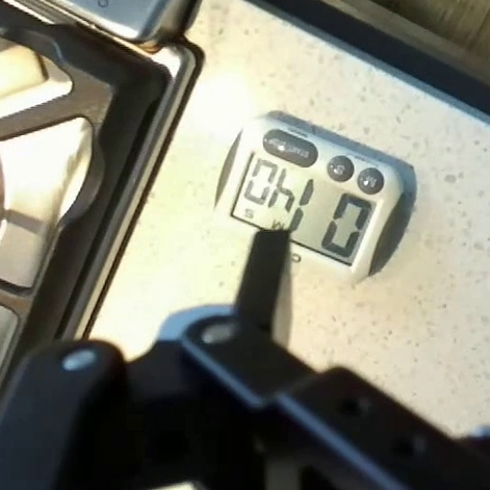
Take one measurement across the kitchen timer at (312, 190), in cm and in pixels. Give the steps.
Actual size ≈ 8.1 cm
Opposite edges: (230, 150), (389, 227)
Size in the image = sqrt((389 - 230)^2 + (227 - 150)^2) = 177 px
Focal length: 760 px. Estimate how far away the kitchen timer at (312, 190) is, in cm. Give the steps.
Depth = focal length * actual size / size in the image = 760 * 8.1 / 177 = 34.8 cm
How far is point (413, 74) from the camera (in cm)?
38.9
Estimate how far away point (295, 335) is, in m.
0.38
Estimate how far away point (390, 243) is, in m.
0.36
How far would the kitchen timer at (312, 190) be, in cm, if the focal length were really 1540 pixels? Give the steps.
Depth = focal length * actual size / size in the image = 1540 * 8.1 / 177 = 70.5 cm
